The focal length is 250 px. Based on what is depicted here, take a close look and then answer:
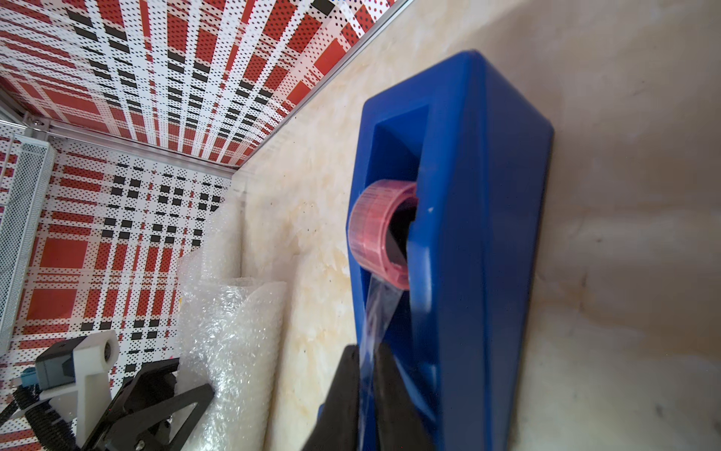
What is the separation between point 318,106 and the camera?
346 mm

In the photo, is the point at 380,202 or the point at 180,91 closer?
the point at 380,202

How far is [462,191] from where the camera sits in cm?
7.9

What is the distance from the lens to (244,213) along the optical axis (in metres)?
0.611

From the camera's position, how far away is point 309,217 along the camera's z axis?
311mm

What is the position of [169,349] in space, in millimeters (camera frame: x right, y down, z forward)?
(-587, 361, 763)

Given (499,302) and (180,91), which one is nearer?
(499,302)

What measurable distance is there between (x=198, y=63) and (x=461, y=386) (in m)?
0.516

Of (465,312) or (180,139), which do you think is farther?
(180,139)

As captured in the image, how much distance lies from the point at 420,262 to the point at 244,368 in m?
0.284

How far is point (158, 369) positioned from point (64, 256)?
616 millimetres

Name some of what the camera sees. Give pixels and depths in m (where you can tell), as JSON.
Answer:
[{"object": "pink roll", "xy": [374, 233], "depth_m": 0.086}, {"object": "clear tape strip", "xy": [380, 309]}]

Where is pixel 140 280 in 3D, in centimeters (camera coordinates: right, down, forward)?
(-64.4, 15.9, 72.8)

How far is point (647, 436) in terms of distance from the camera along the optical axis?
0.265 ft

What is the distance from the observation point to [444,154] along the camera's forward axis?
0.252 feet

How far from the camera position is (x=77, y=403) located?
0.777ft

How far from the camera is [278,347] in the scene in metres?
0.322

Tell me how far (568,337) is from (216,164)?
94.0 cm
